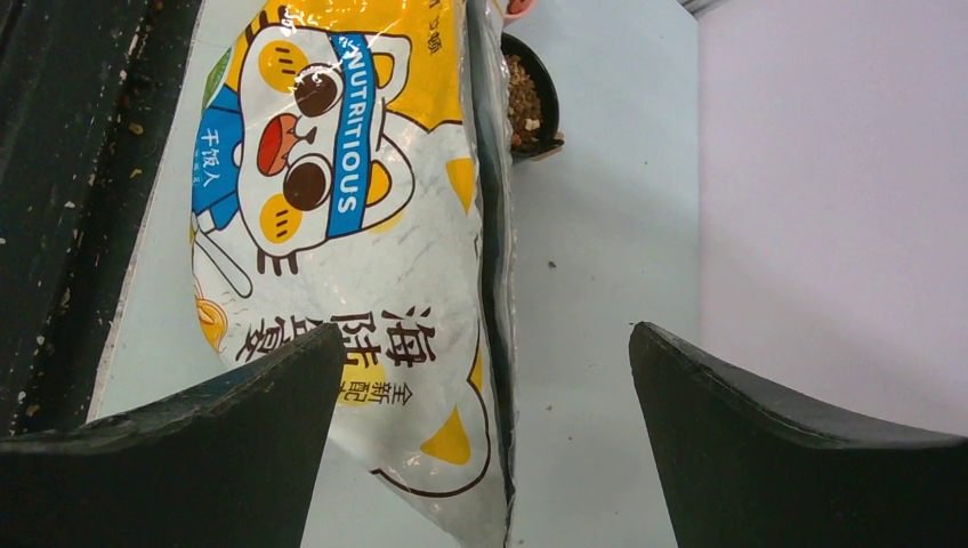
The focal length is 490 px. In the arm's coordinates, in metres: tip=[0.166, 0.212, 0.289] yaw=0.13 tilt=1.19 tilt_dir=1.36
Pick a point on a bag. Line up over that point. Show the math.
Bag: pixel (337, 204)
Where the gripper would land: (394, 339)
Error right in the image ~ -0.016 m
Error up in the image ~ 0.058 m
Image right, in the arm's axes = (cos(yaw), sin(yaw)) = (cos(0.13), sin(0.13)) = (0.992, 0.130)
Image up, in the arm's axes = (-sin(yaw), cos(yaw)) = (-0.130, 0.992)
Move = error right * image right + error up * image up = -0.016 * (0.992, 0.130) + 0.058 * (-0.130, 0.992) = (-0.023, 0.055) m
Target = tip + move = (0.166, 0.212) + (-0.023, 0.055) = (0.143, 0.267) m
Length of the move = sqrt((-0.023)**2 + 0.055**2) = 0.060 m
Already lined up (within 0.02 m)? 0.060 >= 0.02, so no
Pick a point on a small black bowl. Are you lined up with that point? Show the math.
Small black bowl: pixel (513, 46)
Where the gripper would land: (394, 339)
Error right in the image ~ 0.213 m
Error up in the image ~ 0.308 m
Image right, in the arm's axes = (cos(yaw), sin(yaw)) = (cos(0.13), sin(0.13)) = (0.992, 0.130)
Image up, in the arm's axes = (-sin(yaw), cos(yaw)) = (-0.130, 0.992)
Move = error right * image right + error up * image up = 0.213 * (0.992, 0.130) + 0.308 * (-0.130, 0.992) = (0.171, 0.333) m
Target = tip + move = (0.166, 0.212) + (0.171, 0.333) = (0.337, 0.545) m
Length of the move = sqrt(0.171**2 + 0.333**2) = 0.374 m
Lined up (within 0.02 m)? 0.374 >= 0.02, so no
